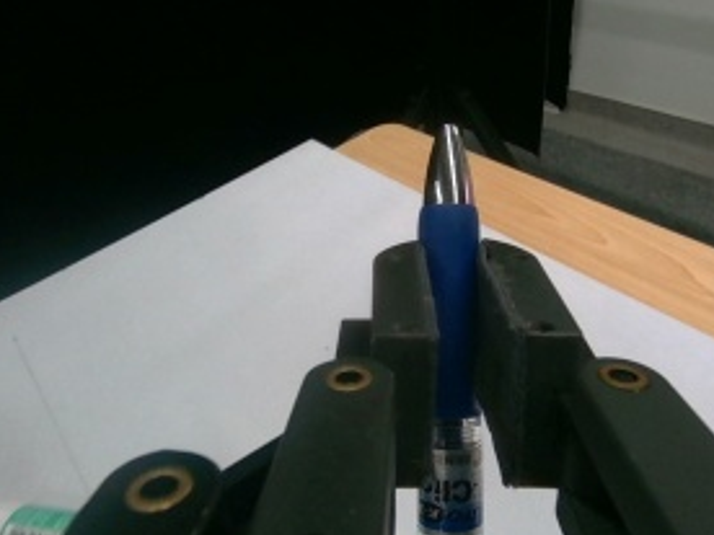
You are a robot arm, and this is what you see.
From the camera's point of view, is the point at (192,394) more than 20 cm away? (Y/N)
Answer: Y
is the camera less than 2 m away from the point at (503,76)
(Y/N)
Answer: Y
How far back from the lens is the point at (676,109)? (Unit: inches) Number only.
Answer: 60.4
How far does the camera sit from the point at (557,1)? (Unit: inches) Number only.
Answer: 63.5
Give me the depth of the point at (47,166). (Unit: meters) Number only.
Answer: 0.717
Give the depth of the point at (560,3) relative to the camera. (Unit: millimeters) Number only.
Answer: 1615
